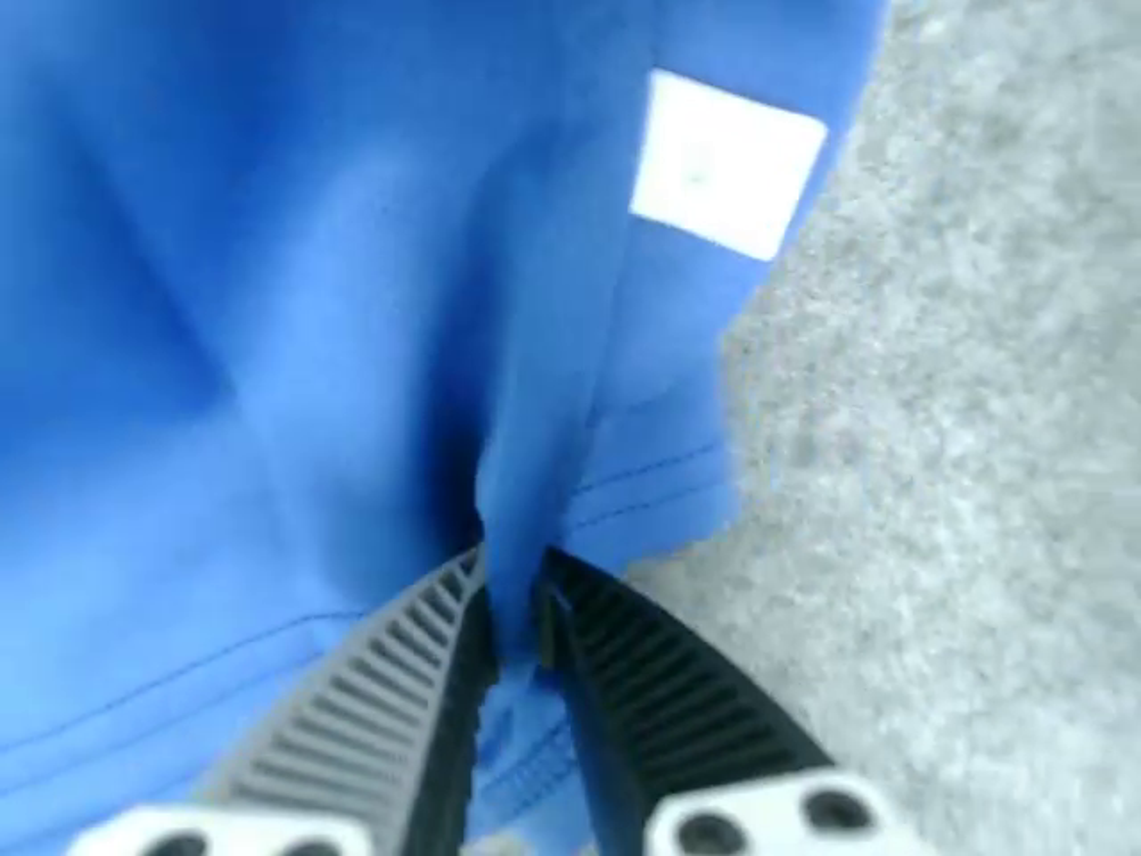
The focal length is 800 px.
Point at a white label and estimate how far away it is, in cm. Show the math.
Pixel: (730, 164)
Opposite edges: (644, 144), (800, 193)
Size in pixels = √((800 - 644)² + (193 - 144)²) = 164 px
Actual size ≈ 3.1 cm
Depth = focal length · actual size / size in pixels = 800 · 3.1 / 164 = 15.1 cm
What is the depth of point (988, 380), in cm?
15.3
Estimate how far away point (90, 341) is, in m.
0.152
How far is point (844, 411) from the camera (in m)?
0.155
